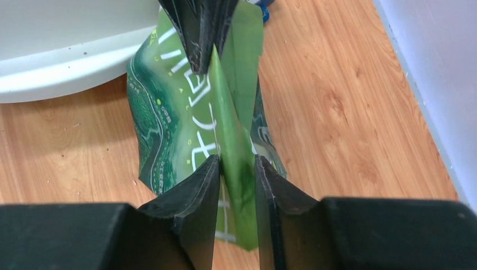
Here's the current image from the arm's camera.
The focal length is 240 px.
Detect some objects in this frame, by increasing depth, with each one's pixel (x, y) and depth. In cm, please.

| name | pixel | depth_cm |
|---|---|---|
| white plastic container | [49, 49] | 19.9 |
| white plastic container | [434, 43] | 39.1 |

